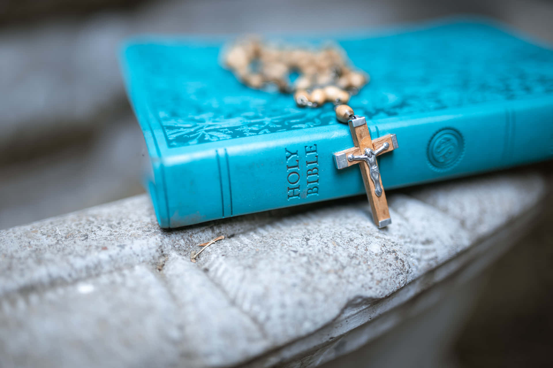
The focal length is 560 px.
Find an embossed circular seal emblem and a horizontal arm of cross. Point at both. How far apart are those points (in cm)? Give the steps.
Embossed circular seal emblem: at (445, 149), depth ~ 23.8 cm
Horizontal arm of cross: at (358, 151), depth ~ 22.3 cm
Offset across the image ~ 3.9 cm
Depth offset = 23.8 - 22.3 = 1.5 cm
Straight-line distance = sqrt(offset across the image**2 + depth offset**2) = sqrt(3.9**2 + 1.5**2) = 4.2 cm
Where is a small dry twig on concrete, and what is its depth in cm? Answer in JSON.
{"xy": [204, 246], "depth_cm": 22.2}
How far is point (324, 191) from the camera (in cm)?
22.8
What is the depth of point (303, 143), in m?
0.218
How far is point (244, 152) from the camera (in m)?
0.212
